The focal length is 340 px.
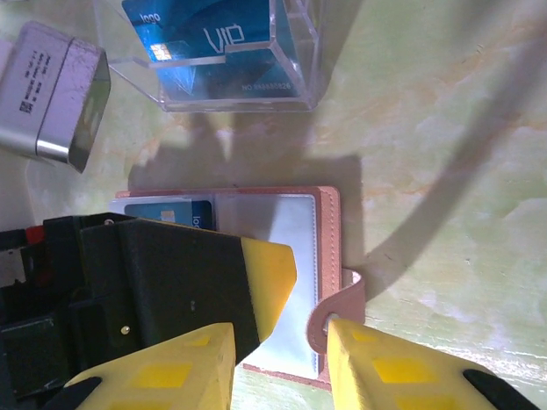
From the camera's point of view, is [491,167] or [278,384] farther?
[278,384]

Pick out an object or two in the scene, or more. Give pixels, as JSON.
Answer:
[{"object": "clear plastic tray", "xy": [294, 29]}]

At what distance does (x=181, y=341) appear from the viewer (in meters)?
0.078

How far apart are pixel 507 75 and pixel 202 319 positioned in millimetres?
145

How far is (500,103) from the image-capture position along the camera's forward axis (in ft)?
0.442

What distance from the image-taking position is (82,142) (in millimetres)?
114

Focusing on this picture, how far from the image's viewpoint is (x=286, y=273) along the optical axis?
131mm

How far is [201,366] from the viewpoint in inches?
2.66

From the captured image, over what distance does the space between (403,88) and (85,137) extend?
13.0 centimetres

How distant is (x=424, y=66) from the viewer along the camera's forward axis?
14.7 centimetres

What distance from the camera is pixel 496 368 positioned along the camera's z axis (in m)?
0.143

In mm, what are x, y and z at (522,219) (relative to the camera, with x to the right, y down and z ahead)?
(99, 6, 134)

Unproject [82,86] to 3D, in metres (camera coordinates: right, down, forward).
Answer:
(-0.060, -0.037, 0.107)

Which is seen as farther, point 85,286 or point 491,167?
point 491,167

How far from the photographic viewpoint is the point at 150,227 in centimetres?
9.7

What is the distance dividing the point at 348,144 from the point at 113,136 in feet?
0.563

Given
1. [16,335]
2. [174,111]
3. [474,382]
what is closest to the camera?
[474,382]

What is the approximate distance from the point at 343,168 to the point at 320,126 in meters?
0.024
